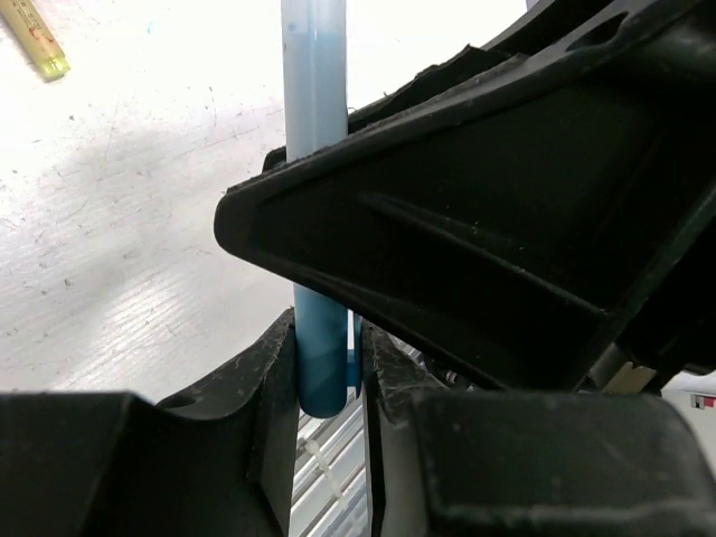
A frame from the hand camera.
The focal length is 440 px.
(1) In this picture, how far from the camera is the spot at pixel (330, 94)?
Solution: about 9.6 centimetres
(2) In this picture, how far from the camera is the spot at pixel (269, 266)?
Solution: about 9.6 centimetres
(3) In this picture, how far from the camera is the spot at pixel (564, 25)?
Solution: about 10.2 centimetres
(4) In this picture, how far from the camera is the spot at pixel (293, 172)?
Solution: about 8.6 centimetres
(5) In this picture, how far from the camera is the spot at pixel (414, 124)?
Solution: about 7.5 centimetres
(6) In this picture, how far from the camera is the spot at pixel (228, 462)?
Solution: about 6.1 centimetres
